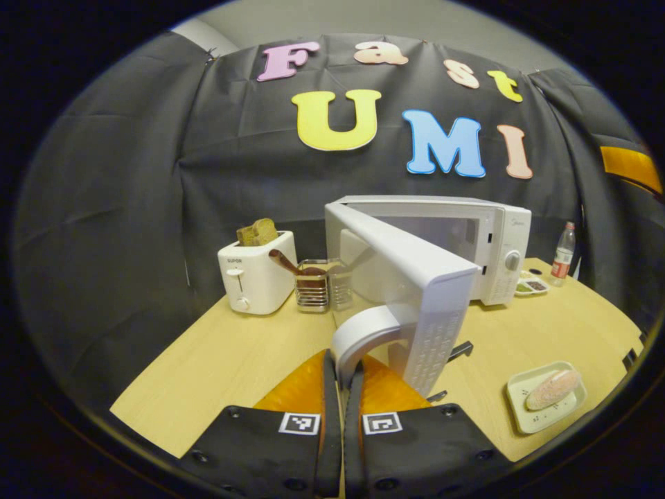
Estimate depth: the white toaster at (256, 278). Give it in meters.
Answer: 0.461 m
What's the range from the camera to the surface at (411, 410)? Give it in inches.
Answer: 2.4 in
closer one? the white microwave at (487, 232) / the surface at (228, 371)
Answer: the surface at (228, 371)
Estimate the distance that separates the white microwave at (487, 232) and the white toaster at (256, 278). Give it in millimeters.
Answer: 525 mm
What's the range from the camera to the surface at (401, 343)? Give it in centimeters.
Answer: 10.5 cm
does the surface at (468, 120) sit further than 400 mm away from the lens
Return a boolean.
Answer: true
